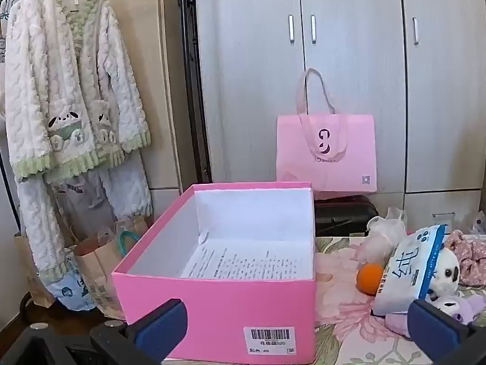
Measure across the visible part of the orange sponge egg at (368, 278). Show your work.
Actual size ≈ 4.1 cm
Edges: (364, 292), (373, 263)
Apparent size = √((373 − 364)² + (292 − 263)²) = 30 px
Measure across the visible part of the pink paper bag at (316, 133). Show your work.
Actual size ≈ 31.3 cm
Edges: (277, 133), (374, 133)
Apparent size = 374 − 277 = 97 px
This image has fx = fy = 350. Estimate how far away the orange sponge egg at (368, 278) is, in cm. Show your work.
Distance from the camera = focal length × actual size ÷ apparent size = 350 × 4.1 ÷ 30 = 47.8 cm
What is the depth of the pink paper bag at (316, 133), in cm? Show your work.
Distance from the camera = focal length × actual size ÷ apparent size = 350 × 31.3 ÷ 97 = 112.9 cm
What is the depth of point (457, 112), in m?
1.13
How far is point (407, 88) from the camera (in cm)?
110.2
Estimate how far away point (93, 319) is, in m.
1.35
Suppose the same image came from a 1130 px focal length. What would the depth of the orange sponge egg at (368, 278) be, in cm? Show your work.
Distance from the camera = focal length × actual size ÷ apparent size = 1130 × 4.1 ÷ 30 = 154.4 cm
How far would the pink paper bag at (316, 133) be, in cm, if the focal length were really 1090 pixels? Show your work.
Distance from the camera = focal length × actual size ÷ apparent size = 1090 × 31.3 ÷ 97 = 351.7 cm
